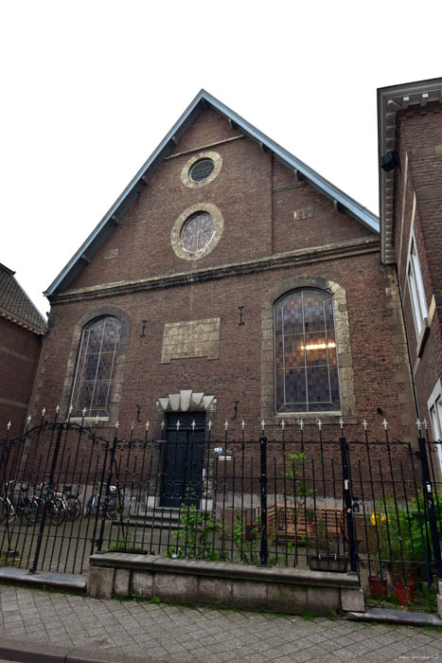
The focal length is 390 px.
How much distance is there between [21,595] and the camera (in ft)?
17.4

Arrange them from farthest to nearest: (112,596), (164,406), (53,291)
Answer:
(53,291) > (164,406) > (112,596)

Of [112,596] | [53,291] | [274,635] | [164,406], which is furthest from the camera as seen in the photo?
[53,291]

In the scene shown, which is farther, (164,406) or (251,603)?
(164,406)

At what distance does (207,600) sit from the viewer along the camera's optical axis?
16.3 ft

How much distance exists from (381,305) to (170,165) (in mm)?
10684

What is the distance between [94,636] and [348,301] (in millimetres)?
9532

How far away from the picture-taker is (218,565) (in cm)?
506

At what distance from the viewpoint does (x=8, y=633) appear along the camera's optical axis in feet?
13.6

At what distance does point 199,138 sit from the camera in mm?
16109

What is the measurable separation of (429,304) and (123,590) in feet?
21.3

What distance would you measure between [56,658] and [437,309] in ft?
21.4

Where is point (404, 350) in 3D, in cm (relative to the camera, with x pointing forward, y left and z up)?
(998, -475, -50)

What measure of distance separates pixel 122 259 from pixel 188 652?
1349 cm

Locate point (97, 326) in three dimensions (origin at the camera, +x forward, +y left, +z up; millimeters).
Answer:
(14641, 4669, 198)

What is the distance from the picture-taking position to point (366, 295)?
432 inches

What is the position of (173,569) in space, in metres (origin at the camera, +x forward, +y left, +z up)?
(5.13, 0.63, -3.17)

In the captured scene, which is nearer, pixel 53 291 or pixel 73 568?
pixel 73 568

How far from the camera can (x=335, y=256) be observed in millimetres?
11688

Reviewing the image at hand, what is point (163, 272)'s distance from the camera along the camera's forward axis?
1418cm

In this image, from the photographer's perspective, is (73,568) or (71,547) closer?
(73,568)

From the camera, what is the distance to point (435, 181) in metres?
6.78

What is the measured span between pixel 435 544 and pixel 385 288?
7352 millimetres
